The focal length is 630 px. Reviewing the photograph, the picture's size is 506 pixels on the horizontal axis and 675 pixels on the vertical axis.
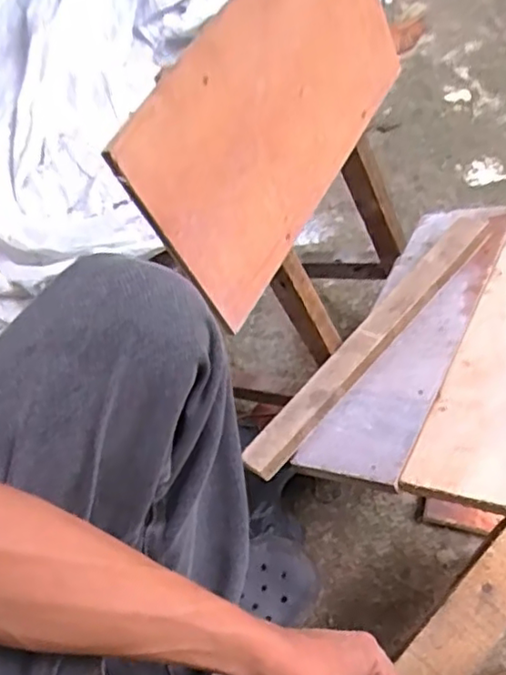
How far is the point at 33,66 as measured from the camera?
1.04m

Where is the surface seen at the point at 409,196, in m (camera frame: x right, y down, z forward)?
(0.241, -0.207, 1.041)

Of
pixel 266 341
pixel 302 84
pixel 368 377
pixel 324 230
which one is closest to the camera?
pixel 302 84

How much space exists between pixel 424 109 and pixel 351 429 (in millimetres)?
722

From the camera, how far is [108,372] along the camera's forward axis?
0.35 metres

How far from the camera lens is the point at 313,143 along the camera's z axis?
597 mm

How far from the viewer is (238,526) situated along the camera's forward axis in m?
0.51

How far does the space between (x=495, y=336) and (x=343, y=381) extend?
5.74 inches

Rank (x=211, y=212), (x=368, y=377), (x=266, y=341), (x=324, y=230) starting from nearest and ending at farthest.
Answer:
1. (x=211, y=212)
2. (x=368, y=377)
3. (x=266, y=341)
4. (x=324, y=230)

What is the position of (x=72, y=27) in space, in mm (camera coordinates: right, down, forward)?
(-278, -460, 1046)

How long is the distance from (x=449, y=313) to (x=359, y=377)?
0.367 feet

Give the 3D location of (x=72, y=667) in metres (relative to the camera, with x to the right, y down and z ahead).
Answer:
(-0.112, 0.203, 0.359)

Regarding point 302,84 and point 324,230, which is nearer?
point 302,84

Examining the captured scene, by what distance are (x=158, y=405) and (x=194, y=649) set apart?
0.15m

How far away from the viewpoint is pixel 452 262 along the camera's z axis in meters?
0.68

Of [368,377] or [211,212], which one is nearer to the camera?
[211,212]

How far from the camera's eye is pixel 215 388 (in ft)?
1.30

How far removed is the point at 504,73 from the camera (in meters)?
1.20

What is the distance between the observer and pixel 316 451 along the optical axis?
60.2 centimetres

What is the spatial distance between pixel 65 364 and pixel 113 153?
152 millimetres

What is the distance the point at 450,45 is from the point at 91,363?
110.6 cm

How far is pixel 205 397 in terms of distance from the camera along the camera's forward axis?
39.2 cm
